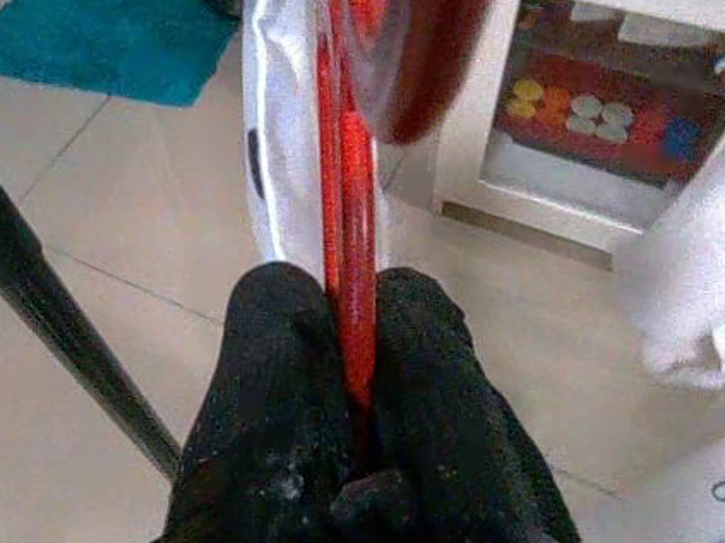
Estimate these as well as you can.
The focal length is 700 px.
Point (311, 429) and point (518, 21): how much farther off is the second one?
[A] 42cm
[B] 70cm
-> B
In this image, is point (108, 286) over 200cm away from the camera?
[A] No
[B] Yes
-> A
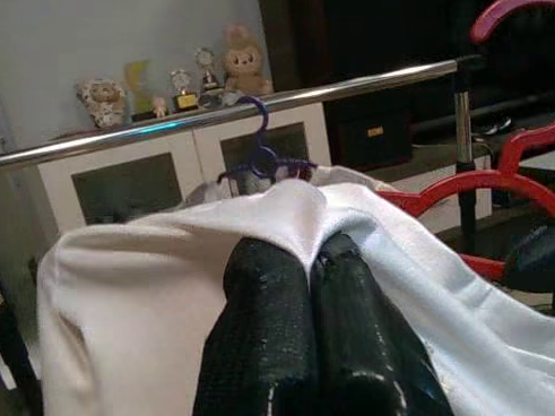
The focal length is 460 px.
In this image, is point (95, 283) over 9cm away from the camera?
[A] No
[B] Yes
-> B
